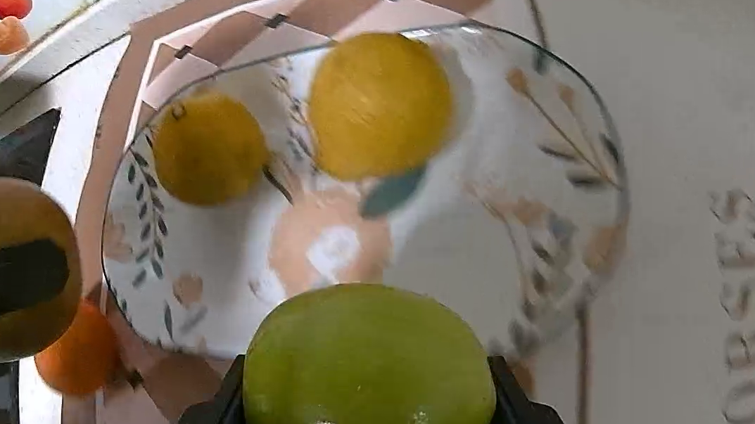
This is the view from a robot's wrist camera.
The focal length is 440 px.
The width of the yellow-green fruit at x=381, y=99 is 5.8 cm.
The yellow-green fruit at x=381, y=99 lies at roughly 15.5 cm from the camera.
